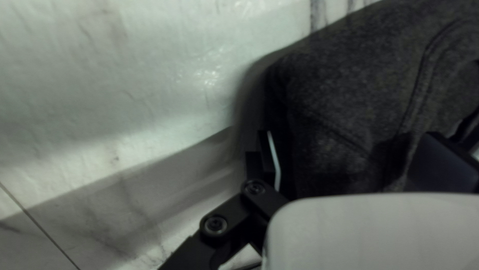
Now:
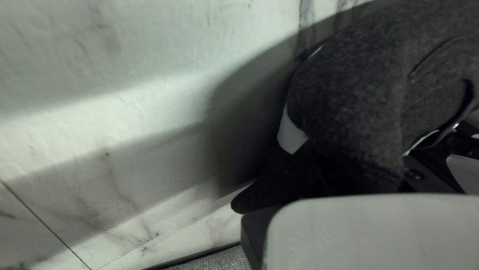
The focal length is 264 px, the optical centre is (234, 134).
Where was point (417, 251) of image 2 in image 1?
on the gripper
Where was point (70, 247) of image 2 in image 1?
[80, 268]
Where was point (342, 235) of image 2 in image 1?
on the gripper
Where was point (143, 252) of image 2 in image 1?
out of view
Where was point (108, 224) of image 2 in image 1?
[120, 241]
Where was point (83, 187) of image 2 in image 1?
[92, 197]
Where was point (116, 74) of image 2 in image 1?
[123, 66]
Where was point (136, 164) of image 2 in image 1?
[147, 171]
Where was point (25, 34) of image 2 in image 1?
[26, 18]
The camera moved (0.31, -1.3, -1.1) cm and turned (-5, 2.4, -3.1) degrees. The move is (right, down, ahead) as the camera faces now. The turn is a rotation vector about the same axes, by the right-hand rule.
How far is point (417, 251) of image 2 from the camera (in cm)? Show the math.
Same point in image 1: it moves with the camera, so can't triangulate
Depth ~ 6.2 cm
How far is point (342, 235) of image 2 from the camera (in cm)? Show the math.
Same point in image 1: it moves with the camera, so can't triangulate
Depth ~ 6.7 cm
